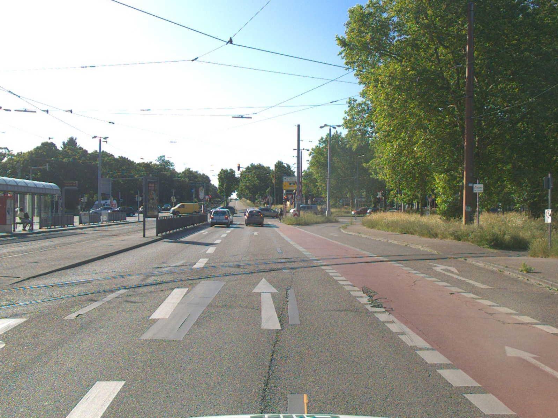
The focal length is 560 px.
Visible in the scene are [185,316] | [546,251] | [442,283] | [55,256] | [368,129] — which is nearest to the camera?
[185,316]

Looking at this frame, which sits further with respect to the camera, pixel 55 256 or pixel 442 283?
pixel 55 256

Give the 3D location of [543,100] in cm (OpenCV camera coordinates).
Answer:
(1333, -519, 2864)

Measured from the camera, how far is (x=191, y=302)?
349 inches

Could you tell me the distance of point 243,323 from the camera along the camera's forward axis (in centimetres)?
748

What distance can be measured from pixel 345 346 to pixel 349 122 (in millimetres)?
33411

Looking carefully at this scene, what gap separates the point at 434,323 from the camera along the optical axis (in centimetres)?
761

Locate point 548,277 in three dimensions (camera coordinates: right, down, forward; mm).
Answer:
(5689, 1385, 12066)

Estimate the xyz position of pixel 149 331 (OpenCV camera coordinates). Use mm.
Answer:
(-1593, 1436, 6908)

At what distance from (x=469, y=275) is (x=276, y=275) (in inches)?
180

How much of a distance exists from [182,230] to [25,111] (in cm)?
1750

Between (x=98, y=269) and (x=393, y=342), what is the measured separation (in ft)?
29.2

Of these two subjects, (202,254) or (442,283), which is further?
(202,254)

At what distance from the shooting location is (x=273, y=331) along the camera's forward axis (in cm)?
698

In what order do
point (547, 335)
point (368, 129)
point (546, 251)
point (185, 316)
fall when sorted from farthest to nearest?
point (368, 129), point (546, 251), point (185, 316), point (547, 335)

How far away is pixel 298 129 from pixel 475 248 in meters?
41.2

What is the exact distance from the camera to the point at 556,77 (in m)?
29.1

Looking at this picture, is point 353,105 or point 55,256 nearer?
point 55,256

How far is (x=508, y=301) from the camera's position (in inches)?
379

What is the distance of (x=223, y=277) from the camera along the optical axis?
39.7 ft

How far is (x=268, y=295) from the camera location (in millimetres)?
9768

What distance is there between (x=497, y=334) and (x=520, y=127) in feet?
87.7

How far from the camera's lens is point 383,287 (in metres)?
10.9
